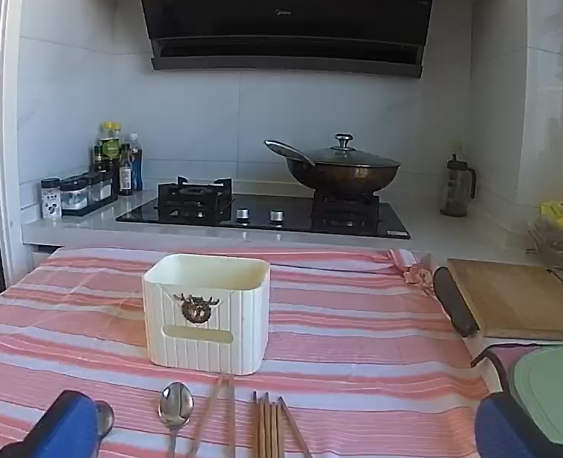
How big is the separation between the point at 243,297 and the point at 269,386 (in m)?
0.121

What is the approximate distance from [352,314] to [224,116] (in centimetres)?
96.9

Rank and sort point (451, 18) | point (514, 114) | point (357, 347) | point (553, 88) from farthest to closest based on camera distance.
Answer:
point (451, 18) > point (514, 114) > point (553, 88) > point (357, 347)

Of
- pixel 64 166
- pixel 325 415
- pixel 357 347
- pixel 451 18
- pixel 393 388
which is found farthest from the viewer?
pixel 451 18

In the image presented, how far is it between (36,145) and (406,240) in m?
1.000

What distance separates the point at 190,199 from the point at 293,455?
0.929m

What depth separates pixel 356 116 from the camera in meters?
1.482

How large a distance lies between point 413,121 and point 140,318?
3.675ft

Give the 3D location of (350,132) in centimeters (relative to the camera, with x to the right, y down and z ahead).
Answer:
(22.9, -32.2, 149.7)

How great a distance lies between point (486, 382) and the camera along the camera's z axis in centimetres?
53.4

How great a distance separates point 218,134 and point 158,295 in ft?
3.462

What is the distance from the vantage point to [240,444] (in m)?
0.450

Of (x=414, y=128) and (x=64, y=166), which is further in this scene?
(x=414, y=128)

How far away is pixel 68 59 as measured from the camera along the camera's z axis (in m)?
1.213

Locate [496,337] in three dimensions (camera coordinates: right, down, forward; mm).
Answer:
(295, 145, 568)

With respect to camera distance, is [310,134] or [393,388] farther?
[310,134]

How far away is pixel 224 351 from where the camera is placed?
0.578 m

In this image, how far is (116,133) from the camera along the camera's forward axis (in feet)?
4.891

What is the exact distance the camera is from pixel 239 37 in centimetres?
134.0

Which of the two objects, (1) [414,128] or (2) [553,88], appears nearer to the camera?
(2) [553,88]

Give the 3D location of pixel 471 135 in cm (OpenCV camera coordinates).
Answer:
(61.1, -30.7, 137.4)

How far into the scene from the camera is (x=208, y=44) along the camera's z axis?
1.367 metres

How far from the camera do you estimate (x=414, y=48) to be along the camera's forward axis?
1.293 meters
